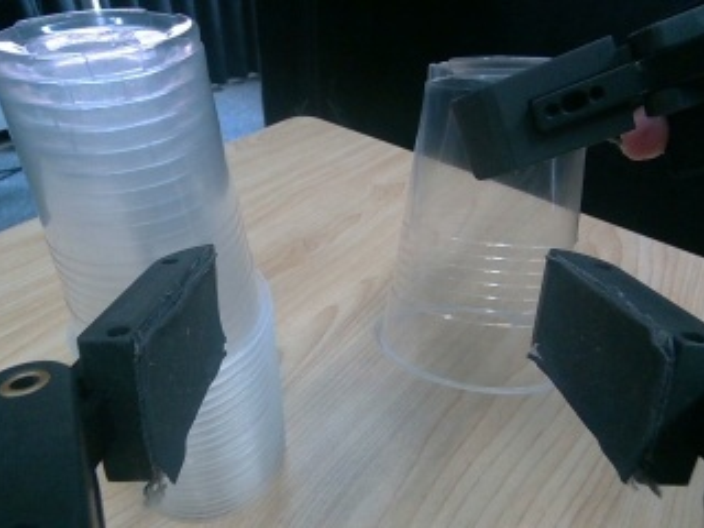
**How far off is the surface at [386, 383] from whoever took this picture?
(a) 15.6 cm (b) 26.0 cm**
b

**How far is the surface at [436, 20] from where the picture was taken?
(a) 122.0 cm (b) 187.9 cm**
a

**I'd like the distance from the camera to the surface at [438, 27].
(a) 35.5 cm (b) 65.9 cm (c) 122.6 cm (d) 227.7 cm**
c

